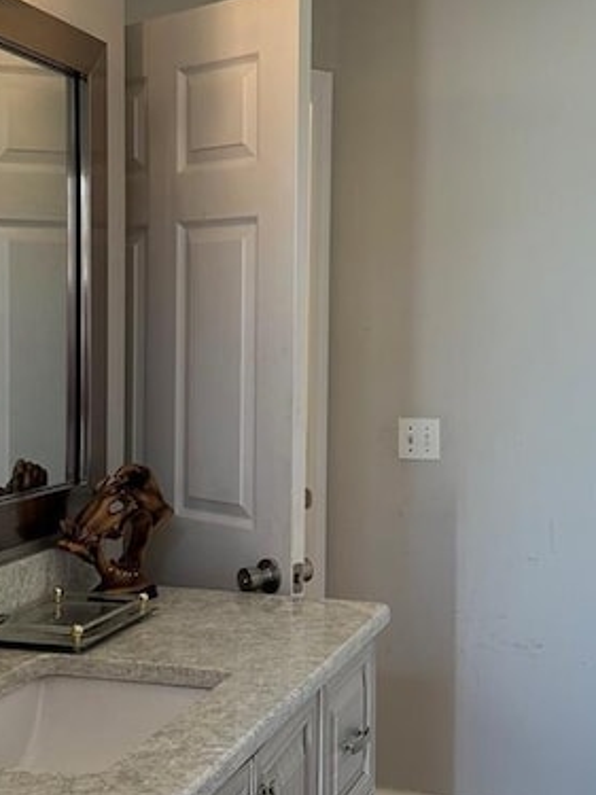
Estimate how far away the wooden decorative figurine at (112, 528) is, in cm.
227.0
